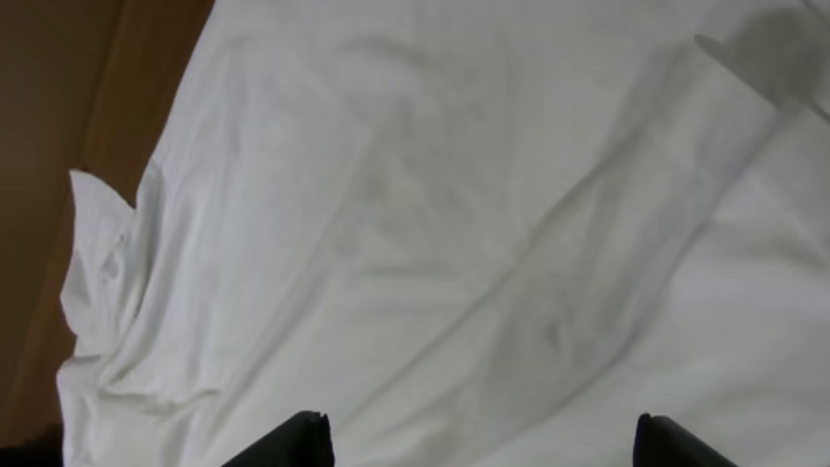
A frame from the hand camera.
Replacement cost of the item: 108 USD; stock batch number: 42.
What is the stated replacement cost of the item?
108 USD
Distance the end effector must still advance to draw level with the spot at (454, 199)? Roughly is fine.
13 centimetres
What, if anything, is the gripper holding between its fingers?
Nothing.
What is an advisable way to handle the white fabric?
Pinch a raised fold or loose edge gently and lift it slowly to avoid snagging the material.
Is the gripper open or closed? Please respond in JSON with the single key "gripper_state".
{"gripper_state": "open"}
